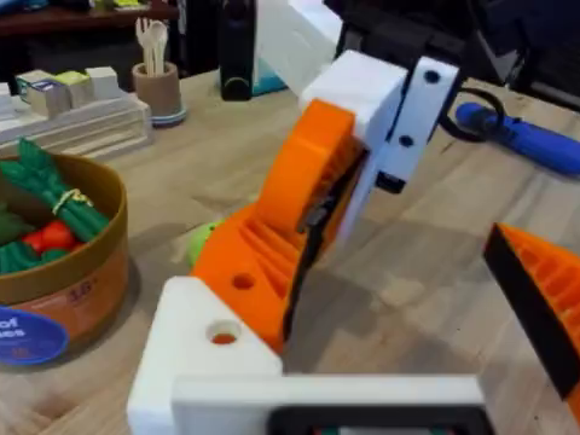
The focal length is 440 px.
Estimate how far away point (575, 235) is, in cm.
49.6
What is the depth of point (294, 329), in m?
0.353
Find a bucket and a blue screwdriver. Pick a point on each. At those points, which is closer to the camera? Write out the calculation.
Bucket: at (29, 314), depth ~ 26.5 cm
Blue screwdriver: at (546, 146), depth ~ 60.1 cm
Comparison: 26.5 < 60.1
Closer to the camera: bucket
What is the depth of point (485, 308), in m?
0.392
